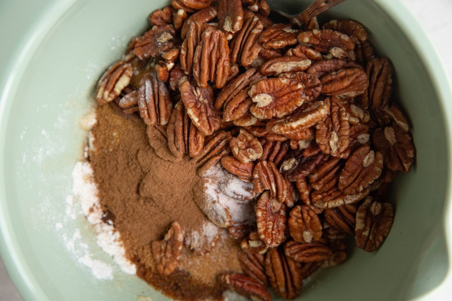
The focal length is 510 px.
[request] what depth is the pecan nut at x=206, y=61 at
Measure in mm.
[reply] The depth is 255 mm.
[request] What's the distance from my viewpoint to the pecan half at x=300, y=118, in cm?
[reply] About 24.6 cm.
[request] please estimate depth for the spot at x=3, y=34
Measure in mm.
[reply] About 223 mm from the camera.
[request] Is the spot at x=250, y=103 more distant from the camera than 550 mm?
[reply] No.
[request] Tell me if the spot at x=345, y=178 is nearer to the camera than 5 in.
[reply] No.
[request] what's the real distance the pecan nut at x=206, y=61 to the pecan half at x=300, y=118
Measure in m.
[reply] Roughly 0.055 m in a straight line.
